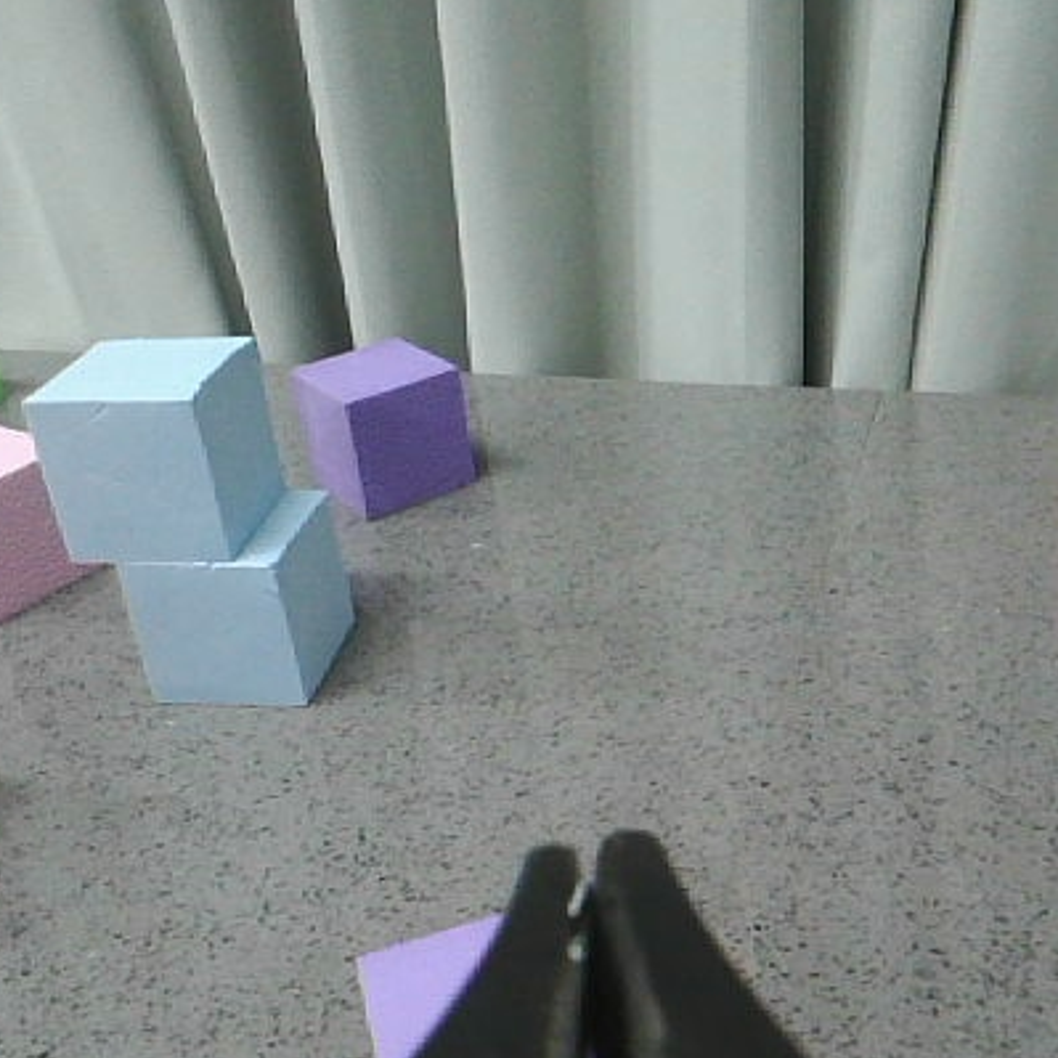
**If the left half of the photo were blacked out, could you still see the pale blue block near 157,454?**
no

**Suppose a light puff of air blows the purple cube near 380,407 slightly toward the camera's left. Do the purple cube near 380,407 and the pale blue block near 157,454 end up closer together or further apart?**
closer together

